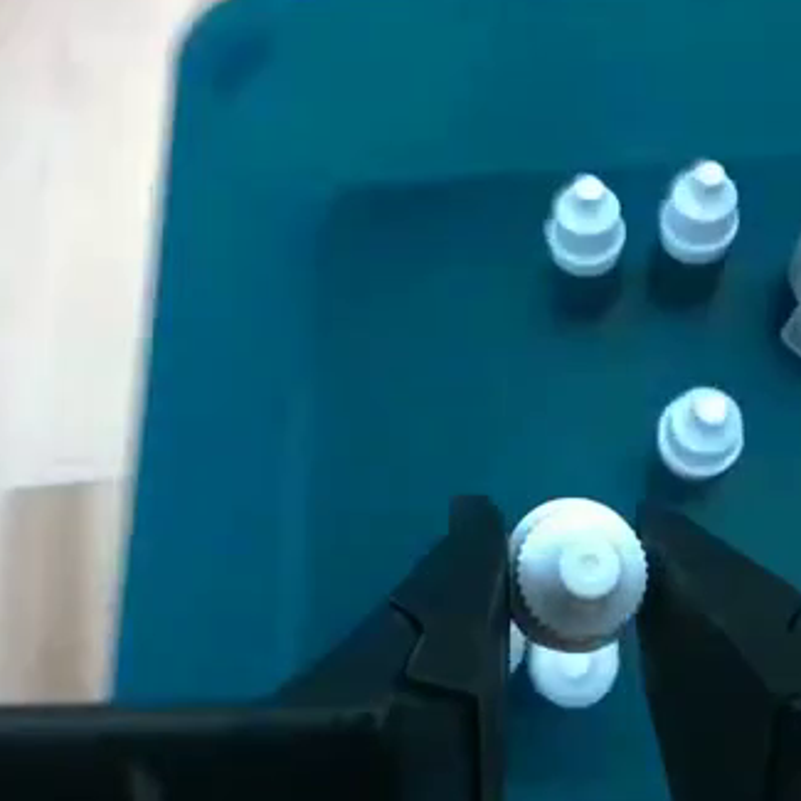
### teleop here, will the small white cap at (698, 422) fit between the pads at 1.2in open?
yes

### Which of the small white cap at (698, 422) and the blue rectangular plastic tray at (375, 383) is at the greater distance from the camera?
blue rectangular plastic tray

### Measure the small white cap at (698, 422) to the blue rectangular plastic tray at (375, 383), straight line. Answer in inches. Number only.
3.6

